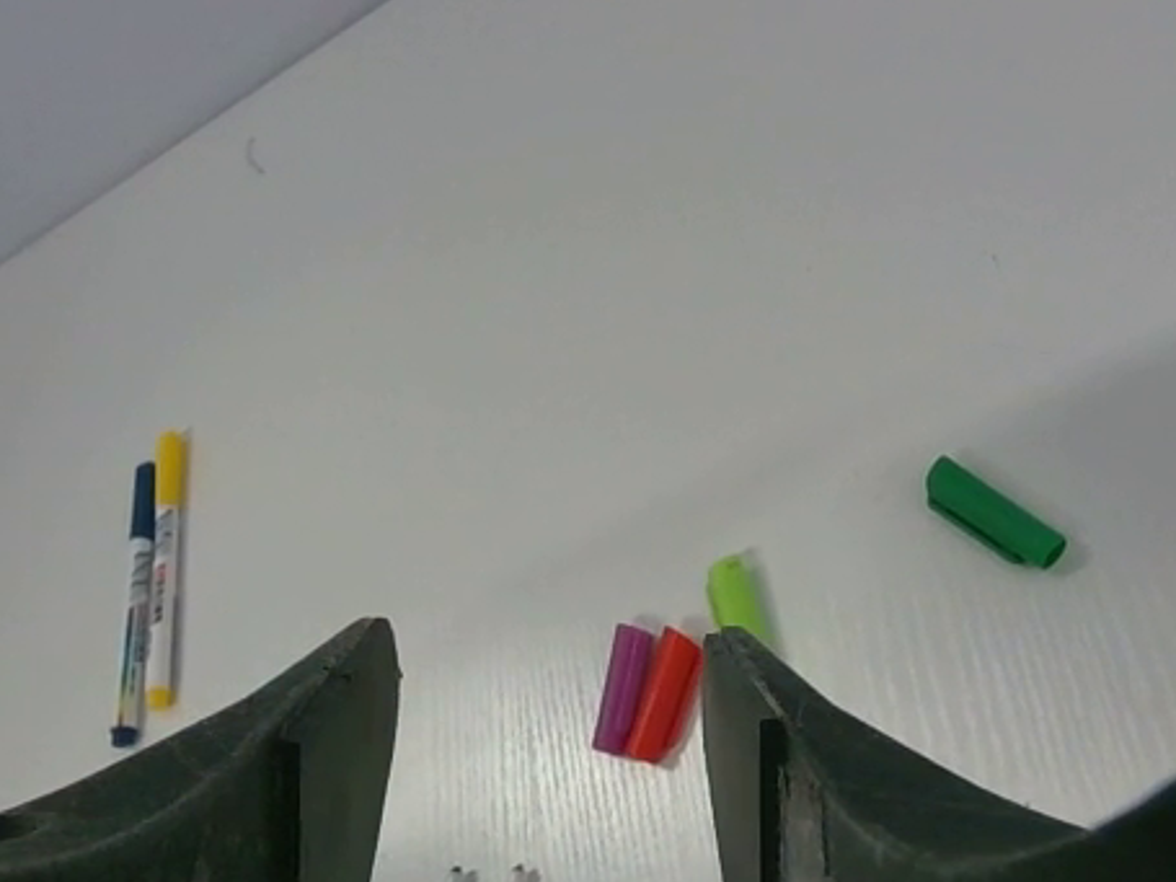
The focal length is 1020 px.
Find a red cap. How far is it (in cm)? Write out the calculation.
Pixel: (675, 666)
Opposite edges: (645, 758), (685, 638)
Size in the image = √((685 - 645)² + (758 - 638)²) = 126 px
Real size ≈ 3.8 cm
Distance = focal length · real size / size in the image = 1020 · 3.8 / 126 = 30.8 cm
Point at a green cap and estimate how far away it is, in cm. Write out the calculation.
Pixel: (957, 492)
Opposite edges: (929, 475), (1055, 560)
Size in the image = √((1055 - 929)² + (560 - 475)²) = 152 px
Real size ≈ 4.1 cm
Distance = focal length · real size / size in the image = 1020 · 4.1 / 152 = 27.5 cm
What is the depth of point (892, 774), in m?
0.088
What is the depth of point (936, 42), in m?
0.357
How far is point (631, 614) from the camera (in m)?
0.337
